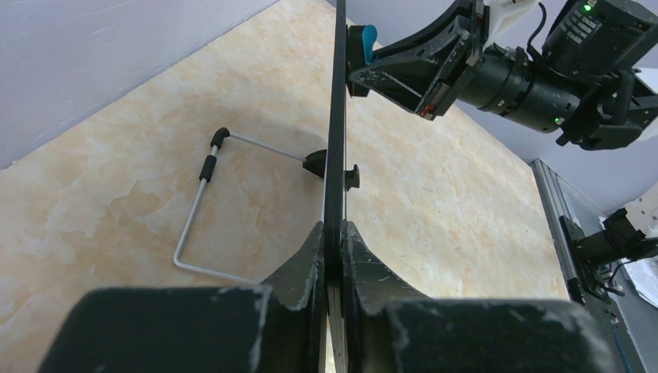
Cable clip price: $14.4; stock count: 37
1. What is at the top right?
It's a black robot arm with a gripper.
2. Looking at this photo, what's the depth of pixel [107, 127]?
28.6cm.
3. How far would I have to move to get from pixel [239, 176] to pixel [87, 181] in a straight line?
12.5cm.
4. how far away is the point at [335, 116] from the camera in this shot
13.6cm.
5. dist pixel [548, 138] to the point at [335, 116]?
94.5cm.
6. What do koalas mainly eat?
Koalas mainly eat eucalyptus leaves.
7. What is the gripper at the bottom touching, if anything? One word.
Pole
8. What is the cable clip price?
$14.4
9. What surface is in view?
A beige, marble-patterned tabletop
